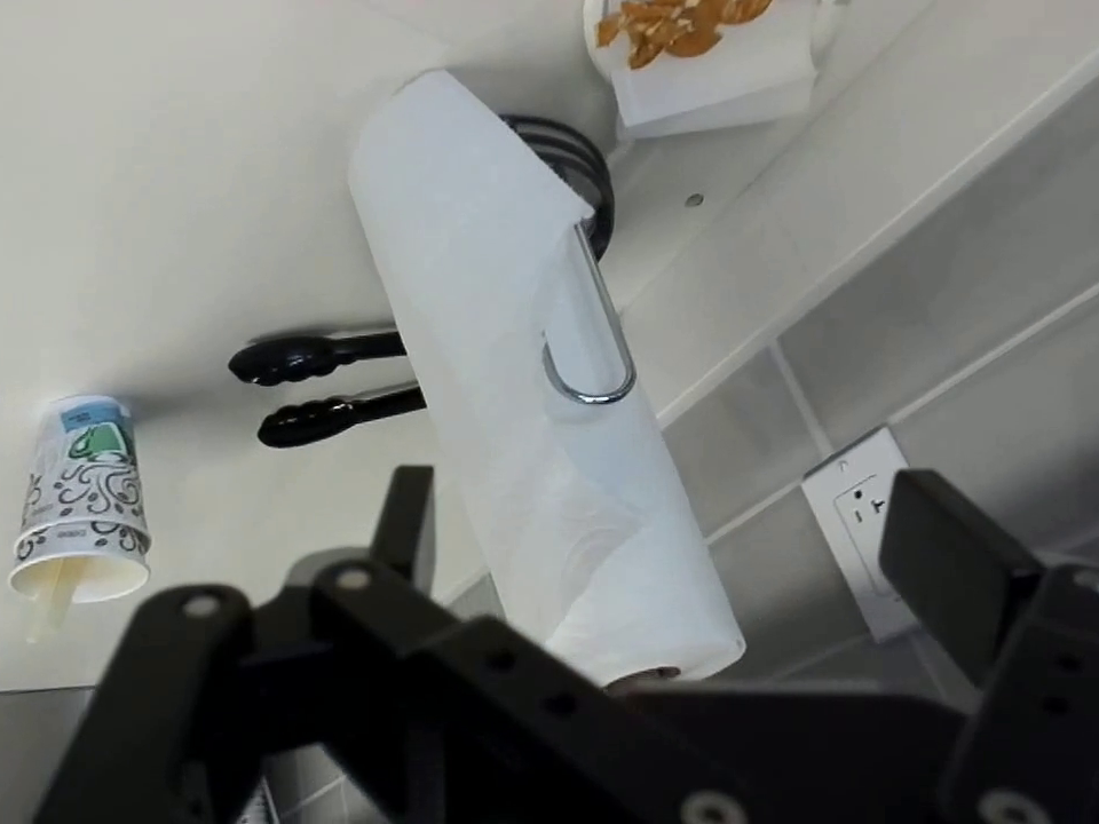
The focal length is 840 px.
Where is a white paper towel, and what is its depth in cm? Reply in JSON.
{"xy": [586, 533], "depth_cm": 36.6}
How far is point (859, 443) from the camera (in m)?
0.522
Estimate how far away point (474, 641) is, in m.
0.094
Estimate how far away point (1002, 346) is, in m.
0.458
